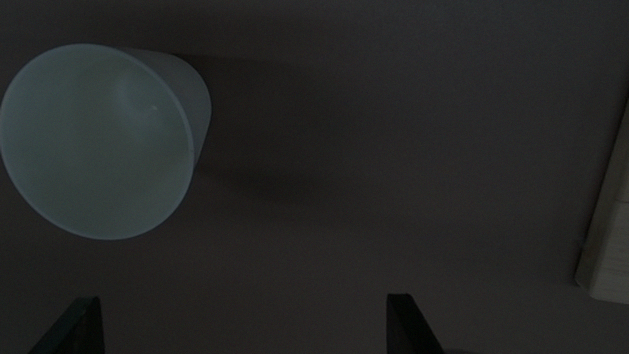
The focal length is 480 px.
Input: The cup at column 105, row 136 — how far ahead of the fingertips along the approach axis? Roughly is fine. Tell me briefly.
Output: About 8 centimeters.
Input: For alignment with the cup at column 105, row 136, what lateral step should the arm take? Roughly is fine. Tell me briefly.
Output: Just about 7 centimeters to the left.
